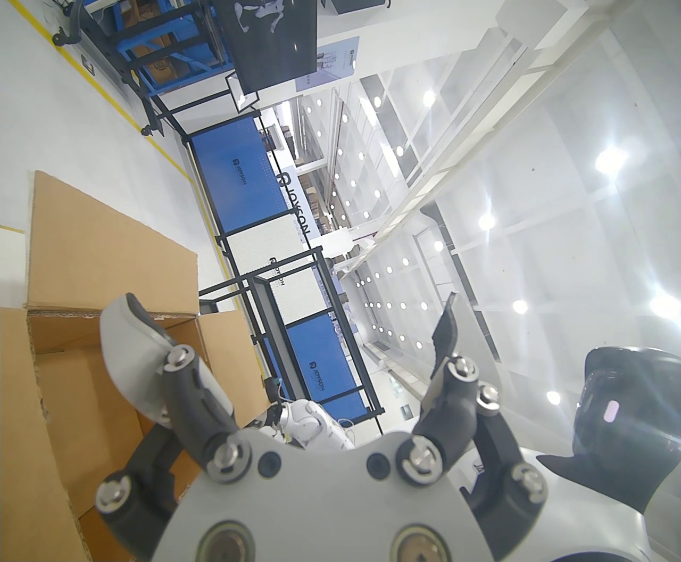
Q1. Given 3.1 meters, is pixel x=175, y=232 nearer the camera than that? Write 1 for yes and 0 for no.
A1. 1

Q2. How far away does pixel x=201, y=76 sit from the point where this was shot?
A2. 2.56 meters

Q3. From the camera, how far is pixel x=423, y=353?
A3. 6.35 meters

Q4. Judging from the image, how far is pixel x=148, y=187 from pixel x=554, y=330?
A4. 6.45 meters

Q5. Next, the distance between pixel x=175, y=232 and pixel x=423, y=353.
A5. 6.00 meters

Q6. Could you estimate how far pixel x=170, y=269 is from the camera?
A6. 0.39 meters

